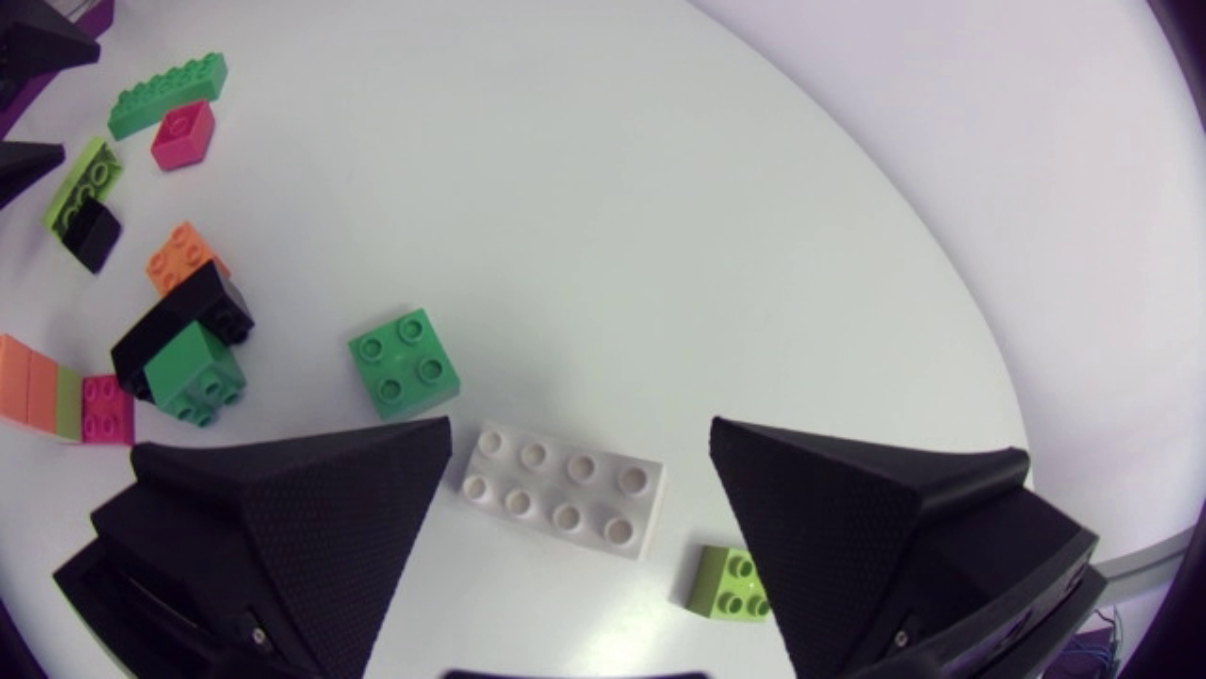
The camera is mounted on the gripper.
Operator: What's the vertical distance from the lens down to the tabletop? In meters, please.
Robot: The camera is at 0.166 meters.
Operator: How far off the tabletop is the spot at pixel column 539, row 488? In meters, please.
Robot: Its height is 0.030 meters.
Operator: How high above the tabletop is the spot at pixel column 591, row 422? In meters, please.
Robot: It's 0.000 meters up.
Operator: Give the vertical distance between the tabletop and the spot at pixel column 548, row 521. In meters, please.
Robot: It's 0.032 meters up.
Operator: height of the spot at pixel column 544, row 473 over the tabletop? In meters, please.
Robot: It's 0.031 meters up.
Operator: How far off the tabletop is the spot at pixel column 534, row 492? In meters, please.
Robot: Its height is 0.029 meters.
